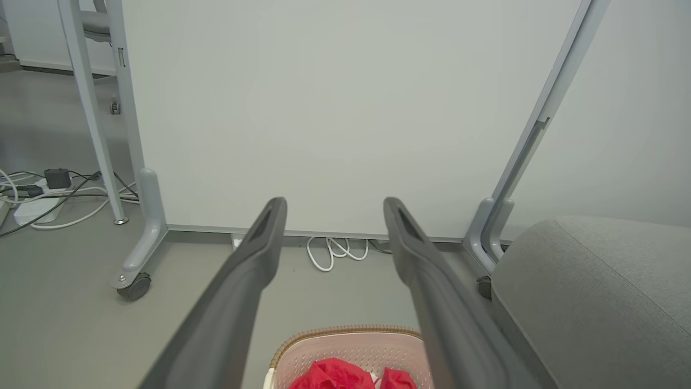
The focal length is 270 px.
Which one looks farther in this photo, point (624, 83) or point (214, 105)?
point (624, 83)

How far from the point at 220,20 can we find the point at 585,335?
86.5 cm

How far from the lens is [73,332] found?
49.8 centimetres

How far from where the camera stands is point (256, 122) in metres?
0.609

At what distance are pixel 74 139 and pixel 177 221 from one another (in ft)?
3.138

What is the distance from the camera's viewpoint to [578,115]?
0.703m

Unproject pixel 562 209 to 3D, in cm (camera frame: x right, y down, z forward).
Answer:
(74.6, 8.1, 87.4)

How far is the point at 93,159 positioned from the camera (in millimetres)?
1040

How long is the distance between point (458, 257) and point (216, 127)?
0.852 meters

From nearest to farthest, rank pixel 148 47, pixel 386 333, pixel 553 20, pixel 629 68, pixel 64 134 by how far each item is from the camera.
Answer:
pixel 386 333 < pixel 148 47 < pixel 553 20 < pixel 629 68 < pixel 64 134

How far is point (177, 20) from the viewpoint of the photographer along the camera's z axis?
1.621ft

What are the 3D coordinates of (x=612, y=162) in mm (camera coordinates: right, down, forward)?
(854, -74, 796)

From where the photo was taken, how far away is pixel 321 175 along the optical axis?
699mm

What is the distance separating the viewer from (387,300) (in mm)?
708

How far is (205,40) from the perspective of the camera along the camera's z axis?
0.517m

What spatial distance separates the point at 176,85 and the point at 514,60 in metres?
0.769

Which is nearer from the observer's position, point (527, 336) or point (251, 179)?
point (527, 336)

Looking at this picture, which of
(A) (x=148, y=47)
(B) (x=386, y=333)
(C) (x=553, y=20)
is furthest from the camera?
(C) (x=553, y=20)

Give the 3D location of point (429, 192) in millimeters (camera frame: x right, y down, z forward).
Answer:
(251, 19, 772)

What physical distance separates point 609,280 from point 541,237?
149 millimetres

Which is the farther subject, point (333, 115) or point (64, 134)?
point (64, 134)

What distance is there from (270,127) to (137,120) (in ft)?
0.952

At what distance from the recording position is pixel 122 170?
1038 mm
